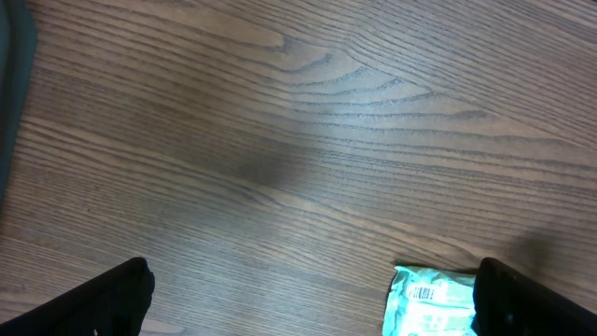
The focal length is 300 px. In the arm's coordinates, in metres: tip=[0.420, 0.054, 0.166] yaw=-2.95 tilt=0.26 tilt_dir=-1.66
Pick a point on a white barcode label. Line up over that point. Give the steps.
White barcode label: pixel (420, 292)
Spot straight below the gripper: (284, 167)
Error right in the picture ≈ 0.134 m
Error up in the picture ≈ -0.128 m
Picture right, in the arm's axes = (cos(yaw), sin(yaw)) = (cos(-2.95), sin(-2.95)) = (-0.982, -0.190)
Picture up, in the arm's axes = (-sin(yaw), cos(yaw)) = (0.190, -0.982)
Move = error right × picture right + error up × picture up = 0.134 × (-0.982, -0.190) + (-0.128) × (0.190, -0.982) = (-0.156, 0.100) m
New position = tip + move = (0.420, 0.054) + (-0.156, 0.100) = (0.264, 0.154) m
Distance to move = √((-0.156)² + 0.100²) = 0.185 m
Lined up before moving (within 0.02 m)? 0.185 ≥ 0.02, so no
